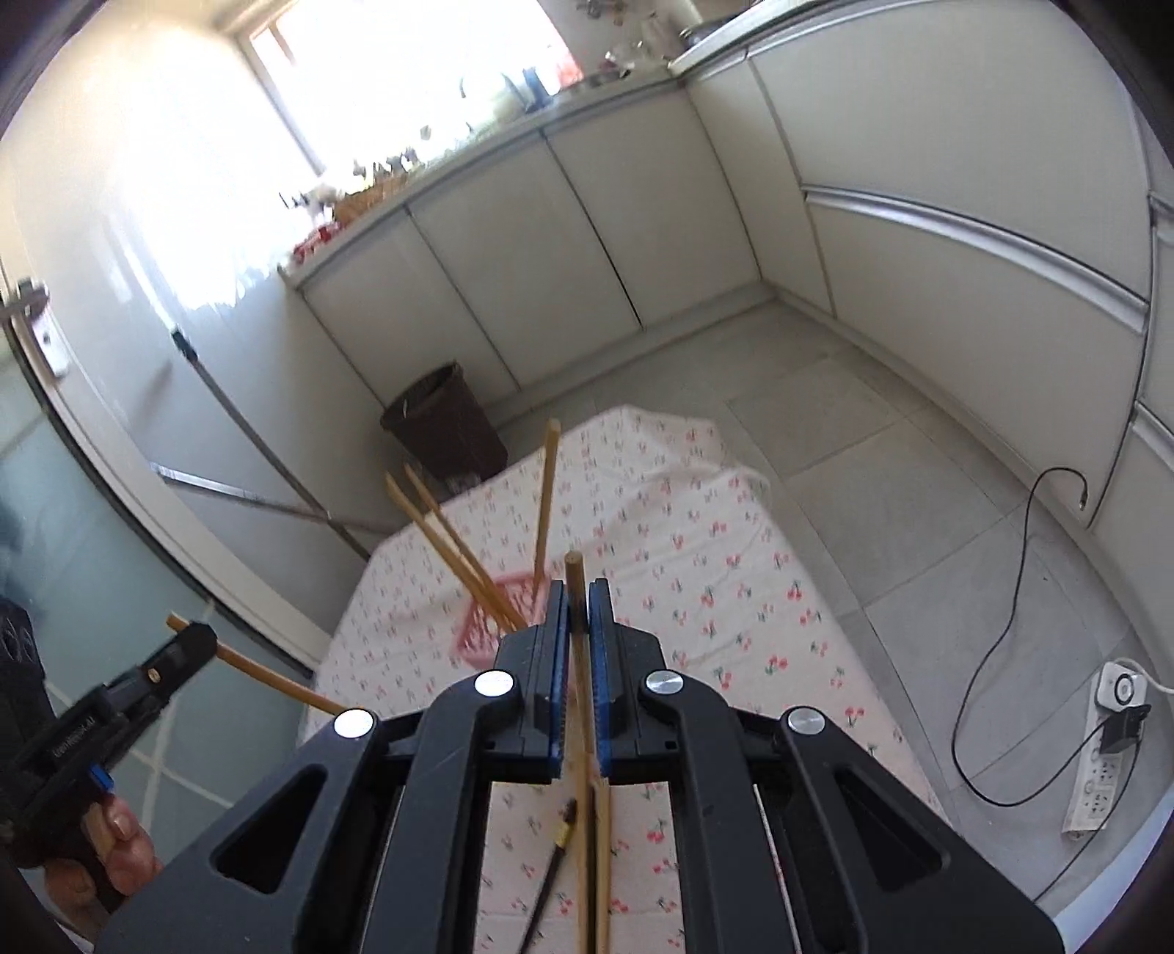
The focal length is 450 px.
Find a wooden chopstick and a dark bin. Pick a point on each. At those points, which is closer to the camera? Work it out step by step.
Wooden chopstick: pixel (503, 604), depth: about 35.5 cm
Dark bin: pixel (438, 419), depth: about 105.1 cm
Compare the depths: 35.5 < 105.1
Answer: wooden chopstick
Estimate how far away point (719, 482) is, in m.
0.466
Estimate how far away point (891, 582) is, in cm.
52.1
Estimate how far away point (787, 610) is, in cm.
32.5
